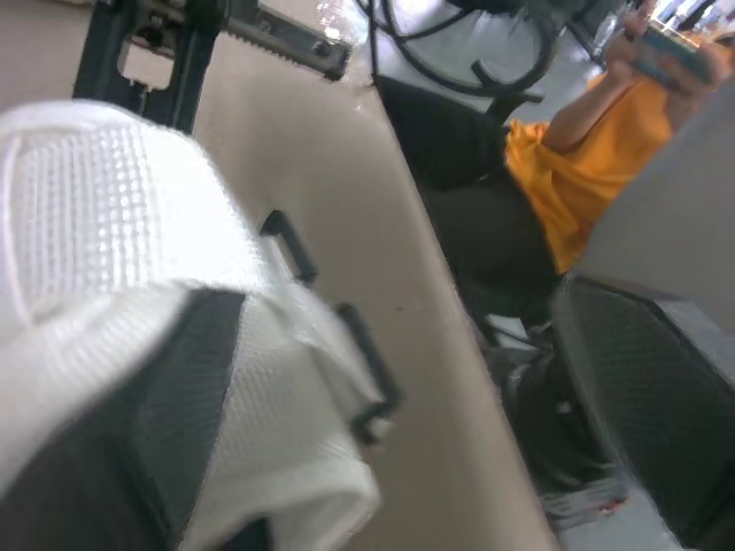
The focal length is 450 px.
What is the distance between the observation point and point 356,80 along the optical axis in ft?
1.09

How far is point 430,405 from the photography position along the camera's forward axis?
0.639ft

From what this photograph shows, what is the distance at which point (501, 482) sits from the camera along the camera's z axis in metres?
0.19

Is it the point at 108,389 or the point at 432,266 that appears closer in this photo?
the point at 108,389

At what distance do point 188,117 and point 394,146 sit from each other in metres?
0.18

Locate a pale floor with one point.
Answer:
[461, 40]

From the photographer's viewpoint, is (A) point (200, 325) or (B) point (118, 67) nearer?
(A) point (200, 325)

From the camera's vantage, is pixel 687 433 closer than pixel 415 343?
Yes

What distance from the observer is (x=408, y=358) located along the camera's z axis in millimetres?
204

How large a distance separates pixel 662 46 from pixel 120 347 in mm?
845

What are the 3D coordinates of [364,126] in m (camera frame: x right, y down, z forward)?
(-0.003, -0.099, 0.302)

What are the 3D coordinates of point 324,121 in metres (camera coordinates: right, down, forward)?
(-0.028, -0.096, 0.283)

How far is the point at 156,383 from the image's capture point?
61mm

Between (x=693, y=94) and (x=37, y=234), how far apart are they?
0.86 meters

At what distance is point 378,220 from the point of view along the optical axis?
0.827 feet

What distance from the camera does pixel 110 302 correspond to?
0.239ft

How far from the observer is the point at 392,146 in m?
0.30
